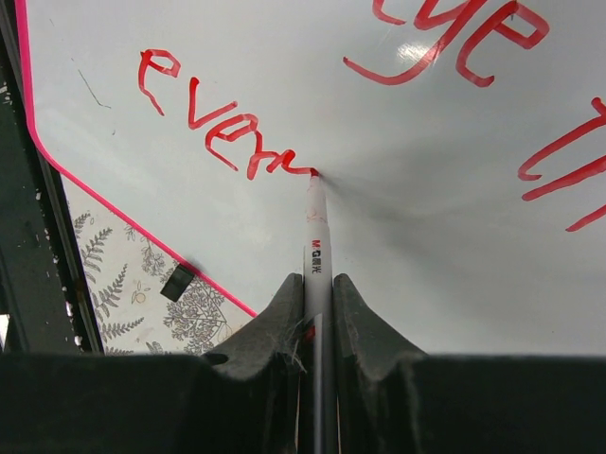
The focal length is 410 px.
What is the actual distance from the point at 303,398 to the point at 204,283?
22.1 centimetres

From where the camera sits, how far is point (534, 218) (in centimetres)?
14.9

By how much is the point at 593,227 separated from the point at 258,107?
0.452ft

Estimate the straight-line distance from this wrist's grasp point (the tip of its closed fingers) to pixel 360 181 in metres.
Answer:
0.051

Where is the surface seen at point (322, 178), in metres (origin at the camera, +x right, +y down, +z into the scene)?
(0.009, -0.022, 0.184)

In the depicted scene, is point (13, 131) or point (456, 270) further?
point (13, 131)

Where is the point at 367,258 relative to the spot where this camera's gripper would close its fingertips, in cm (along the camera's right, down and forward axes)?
(2.6, -0.4, 5.2)

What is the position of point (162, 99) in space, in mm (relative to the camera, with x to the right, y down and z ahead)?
(-67, -61, 200)

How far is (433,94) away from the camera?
14.0 cm

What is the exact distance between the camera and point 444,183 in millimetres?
158

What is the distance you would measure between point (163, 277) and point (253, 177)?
0.500 feet

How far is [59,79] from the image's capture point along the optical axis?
22.3cm

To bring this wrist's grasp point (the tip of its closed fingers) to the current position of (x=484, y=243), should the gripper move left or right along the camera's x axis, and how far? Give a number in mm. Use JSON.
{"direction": "right", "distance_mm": 69}

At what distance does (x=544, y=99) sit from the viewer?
12.5 centimetres

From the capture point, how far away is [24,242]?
318 mm

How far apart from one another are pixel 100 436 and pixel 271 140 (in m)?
0.163

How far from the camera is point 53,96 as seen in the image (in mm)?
234

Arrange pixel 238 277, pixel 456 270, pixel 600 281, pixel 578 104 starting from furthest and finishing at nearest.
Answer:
1. pixel 238 277
2. pixel 456 270
3. pixel 600 281
4. pixel 578 104

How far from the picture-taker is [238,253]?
0.809 feet

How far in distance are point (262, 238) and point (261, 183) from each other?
0.038m

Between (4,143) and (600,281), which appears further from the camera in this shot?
(4,143)

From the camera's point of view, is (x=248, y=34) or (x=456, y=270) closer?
(x=248, y=34)

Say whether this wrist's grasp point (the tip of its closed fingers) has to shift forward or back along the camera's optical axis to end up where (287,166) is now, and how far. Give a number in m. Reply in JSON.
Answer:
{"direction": "forward", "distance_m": 0.040}

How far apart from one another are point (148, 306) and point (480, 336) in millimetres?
239

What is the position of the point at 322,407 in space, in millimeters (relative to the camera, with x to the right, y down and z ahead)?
(5, 45, 101)

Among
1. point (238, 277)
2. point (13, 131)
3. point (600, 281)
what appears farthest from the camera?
point (13, 131)

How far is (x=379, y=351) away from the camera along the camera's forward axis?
7.8 cm
